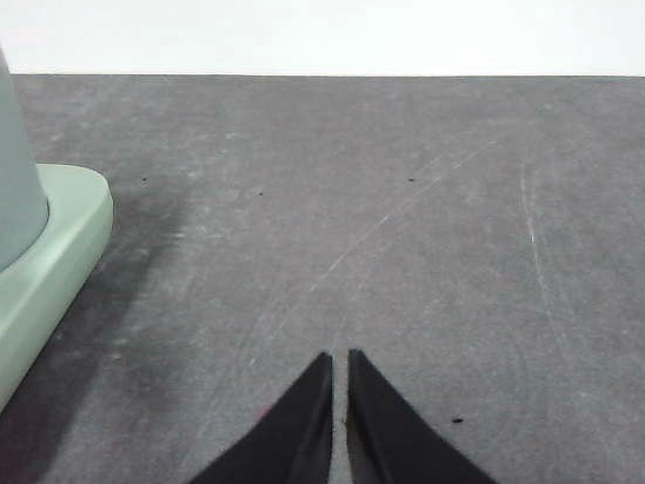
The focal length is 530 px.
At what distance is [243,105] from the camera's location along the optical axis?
0.596m

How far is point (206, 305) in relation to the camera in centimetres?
31.5

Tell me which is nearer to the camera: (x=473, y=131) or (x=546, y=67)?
(x=473, y=131)

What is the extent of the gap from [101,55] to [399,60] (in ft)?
1.240

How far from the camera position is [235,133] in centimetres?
52.9

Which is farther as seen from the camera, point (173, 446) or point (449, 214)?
point (449, 214)

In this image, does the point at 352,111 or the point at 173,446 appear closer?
the point at 173,446

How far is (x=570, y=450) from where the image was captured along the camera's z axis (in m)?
0.231

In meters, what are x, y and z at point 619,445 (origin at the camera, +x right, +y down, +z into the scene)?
(0.132, 0.091, 0.233)

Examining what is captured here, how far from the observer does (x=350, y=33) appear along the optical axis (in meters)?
0.656

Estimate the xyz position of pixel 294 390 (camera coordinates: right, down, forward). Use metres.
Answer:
(-0.005, 0.028, 0.101)

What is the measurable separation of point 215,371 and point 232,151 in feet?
0.891

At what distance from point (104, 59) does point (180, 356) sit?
541 millimetres

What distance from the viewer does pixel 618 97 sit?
2.003 ft

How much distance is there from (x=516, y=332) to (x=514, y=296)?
1.27 inches

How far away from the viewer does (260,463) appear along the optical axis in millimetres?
77

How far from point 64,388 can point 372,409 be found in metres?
0.224

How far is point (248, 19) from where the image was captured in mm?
654

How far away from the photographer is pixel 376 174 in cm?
45.3

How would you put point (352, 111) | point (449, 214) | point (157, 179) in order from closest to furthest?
point (449, 214), point (157, 179), point (352, 111)

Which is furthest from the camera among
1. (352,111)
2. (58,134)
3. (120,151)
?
(352,111)

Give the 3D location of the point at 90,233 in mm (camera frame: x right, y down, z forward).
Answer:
(-128, -5, 297)

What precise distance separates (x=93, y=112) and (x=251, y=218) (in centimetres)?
28.9
